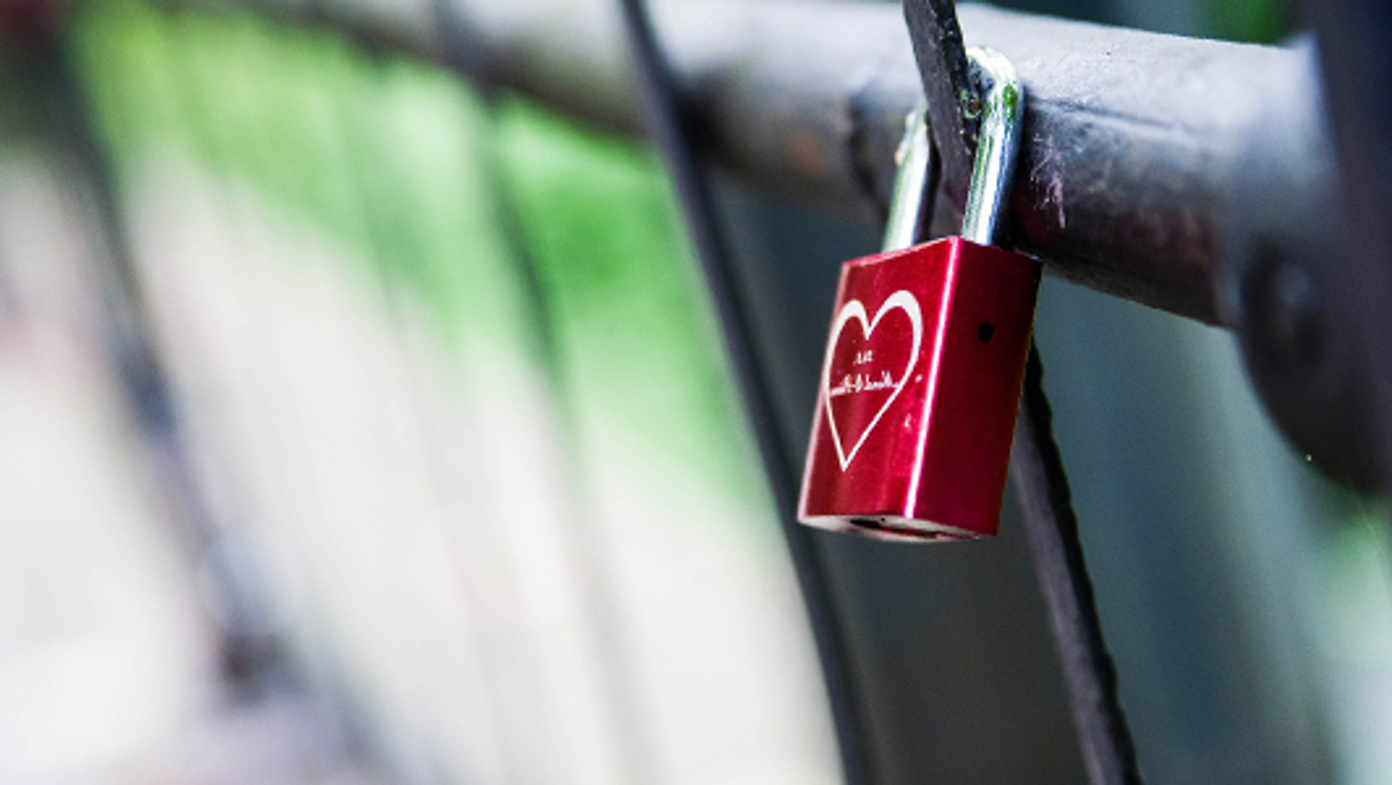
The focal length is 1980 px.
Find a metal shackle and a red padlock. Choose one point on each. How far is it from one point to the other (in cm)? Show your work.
Metal shackle: at (992, 142), depth ≈ 27.4 cm
Red padlock: at (930, 354), depth ≈ 26.4 cm
Gap across the image ≈ 3.1 cm
Depth gap = 27.4 - 26.4 = 1.0 cm
Distance = √(gap across the image² + depth gap²) = √(3.1² + 1.0²) = 3.3 cm
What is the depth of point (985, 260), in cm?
26.6
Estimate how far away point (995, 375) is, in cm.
26.7
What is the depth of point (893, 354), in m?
0.272
